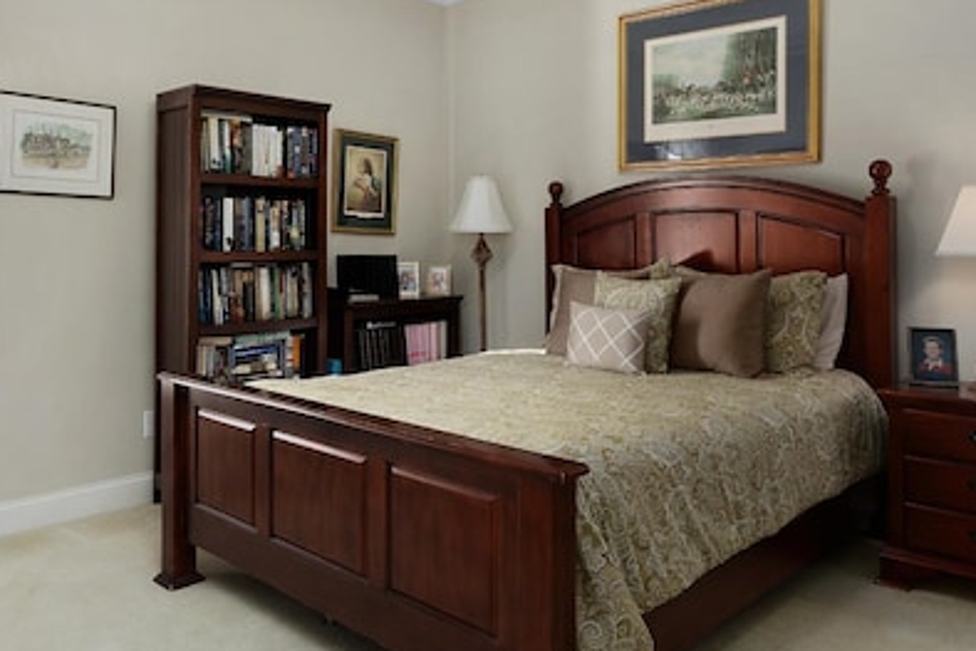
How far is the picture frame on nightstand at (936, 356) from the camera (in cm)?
318.8
